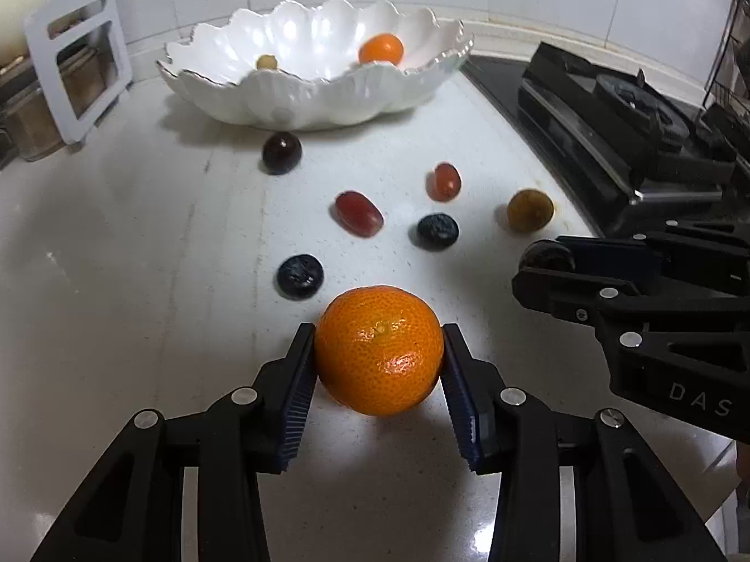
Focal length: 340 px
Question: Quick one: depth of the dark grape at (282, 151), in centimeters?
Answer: 21.0 centimeters from the camera.

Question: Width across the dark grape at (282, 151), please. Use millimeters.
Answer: About 27 millimeters across.

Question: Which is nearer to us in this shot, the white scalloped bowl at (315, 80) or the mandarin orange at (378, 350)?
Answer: The mandarin orange is in front.

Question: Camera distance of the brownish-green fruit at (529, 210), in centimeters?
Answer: That's 18.1 centimeters.

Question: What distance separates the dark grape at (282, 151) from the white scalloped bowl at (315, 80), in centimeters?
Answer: About 5.2 centimeters apart.

